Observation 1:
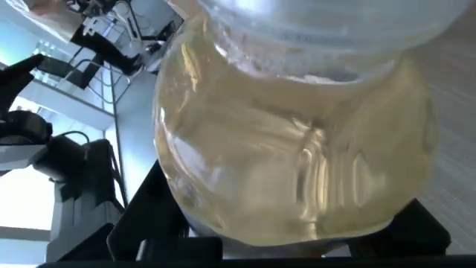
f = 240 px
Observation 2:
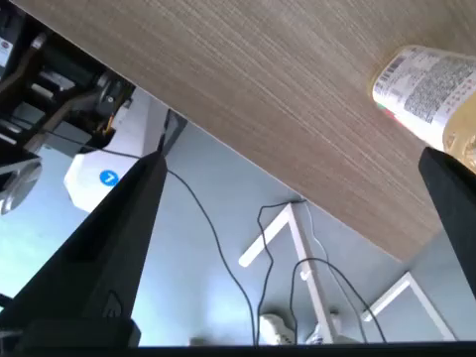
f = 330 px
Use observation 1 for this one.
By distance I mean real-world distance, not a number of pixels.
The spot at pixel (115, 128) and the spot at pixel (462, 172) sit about three hundred twelve centimetres from each other.
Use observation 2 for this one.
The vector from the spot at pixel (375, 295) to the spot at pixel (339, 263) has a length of thirty-two centimetres.
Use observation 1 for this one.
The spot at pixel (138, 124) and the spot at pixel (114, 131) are fifty-three centimetres apart.
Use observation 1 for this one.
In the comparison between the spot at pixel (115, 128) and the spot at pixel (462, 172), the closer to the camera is the spot at pixel (462, 172).
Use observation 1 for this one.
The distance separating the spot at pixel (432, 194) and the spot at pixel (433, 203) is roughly one centimetre.
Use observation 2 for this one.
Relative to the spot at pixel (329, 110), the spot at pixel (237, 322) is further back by one hundred twenty-two centimetres.
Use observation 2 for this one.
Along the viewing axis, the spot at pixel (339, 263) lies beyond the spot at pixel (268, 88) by one hundred nine centimetres.
